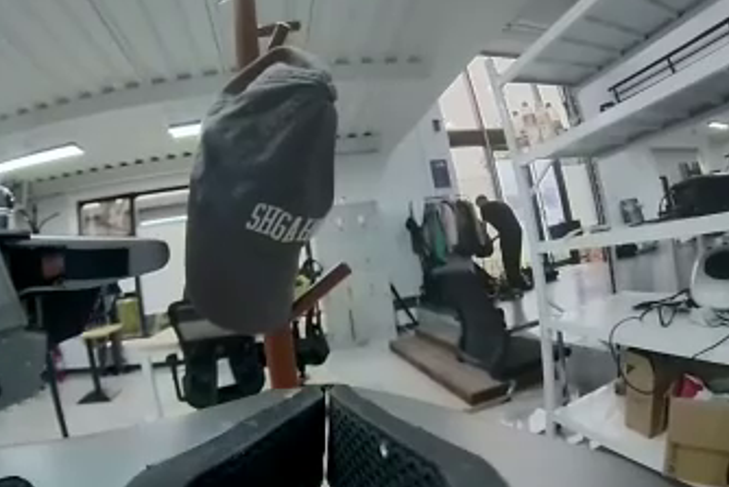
**Hey, how wide's the cap (inches)?**
4.7 inches

**Check the length of the cap. Give it in inches.**
10.4 inches

